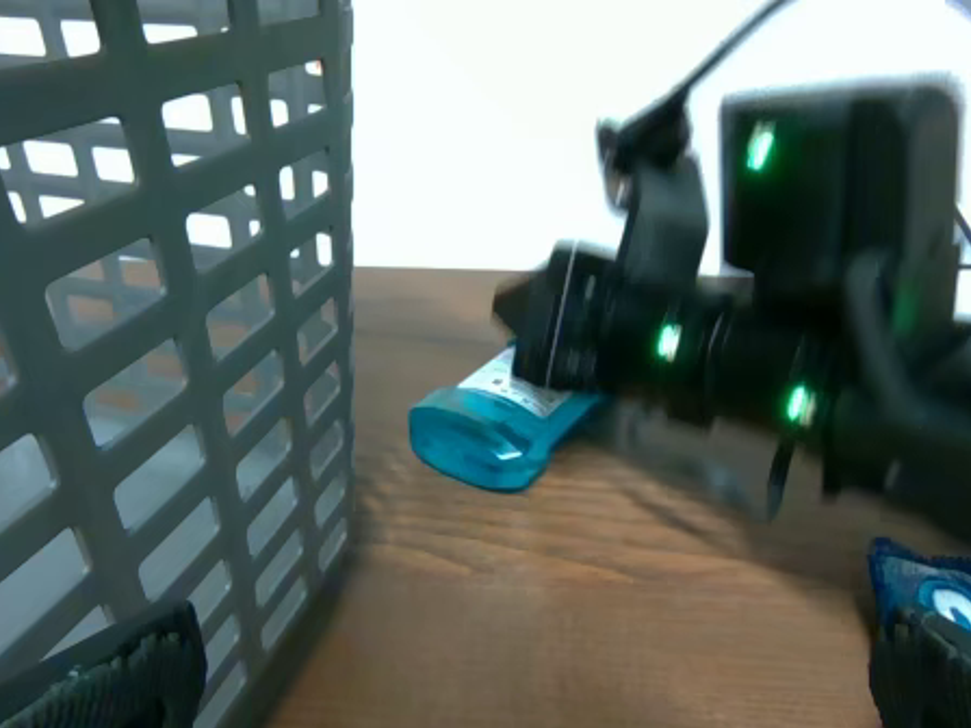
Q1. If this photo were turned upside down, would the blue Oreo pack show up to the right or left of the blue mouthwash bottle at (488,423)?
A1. Left.

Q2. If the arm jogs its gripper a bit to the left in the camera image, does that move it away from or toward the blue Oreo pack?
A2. Away from.

